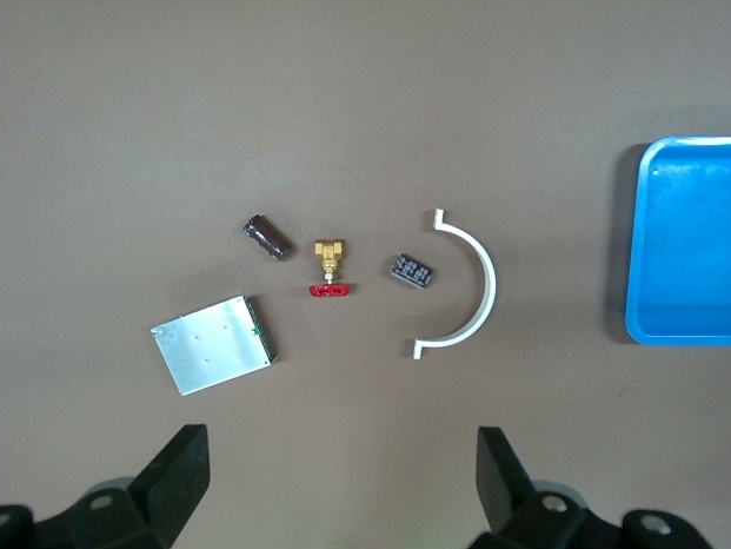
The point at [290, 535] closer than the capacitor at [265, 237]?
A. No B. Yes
A
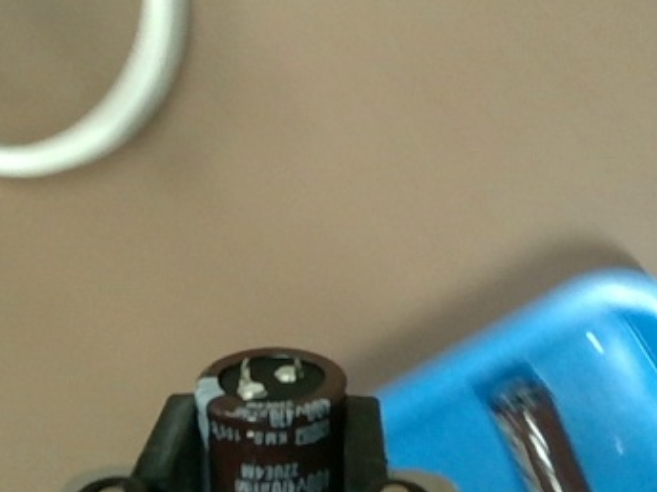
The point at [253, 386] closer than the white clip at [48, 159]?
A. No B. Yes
B
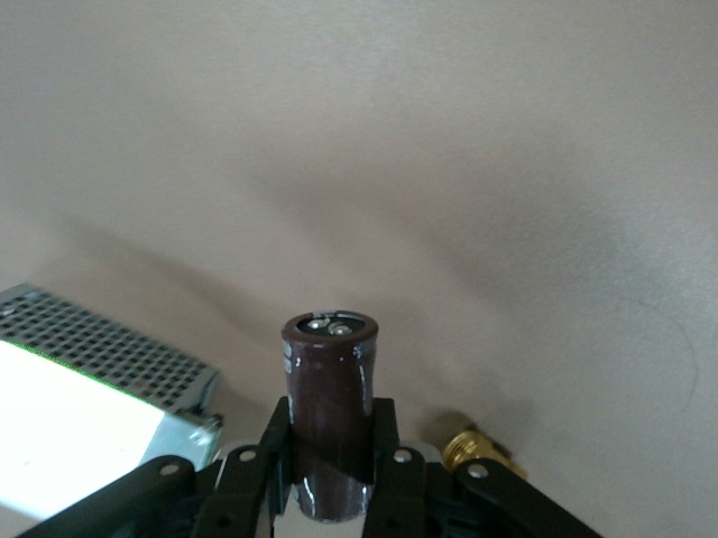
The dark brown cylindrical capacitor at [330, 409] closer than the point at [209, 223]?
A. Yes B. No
A
